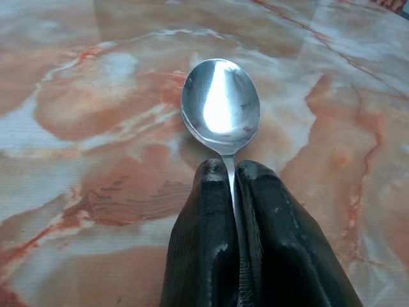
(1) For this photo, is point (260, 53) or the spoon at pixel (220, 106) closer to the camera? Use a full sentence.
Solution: From the camera's viewpoint, the closer of point (260, 53) and the spoon at pixel (220, 106) is the spoon at pixel (220, 106).
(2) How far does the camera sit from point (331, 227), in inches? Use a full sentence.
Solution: From the lens, point (331, 227) is about 4.4 inches away.
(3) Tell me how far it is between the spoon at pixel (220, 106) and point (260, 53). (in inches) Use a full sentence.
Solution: The real-world distance between the spoon at pixel (220, 106) and point (260, 53) is approximately 5.1 inches.
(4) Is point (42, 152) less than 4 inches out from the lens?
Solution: nope
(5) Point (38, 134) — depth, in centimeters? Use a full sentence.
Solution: From the viewpoint of this photo, point (38, 134) is 13.2 centimeters away.
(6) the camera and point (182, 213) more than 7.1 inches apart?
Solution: nope
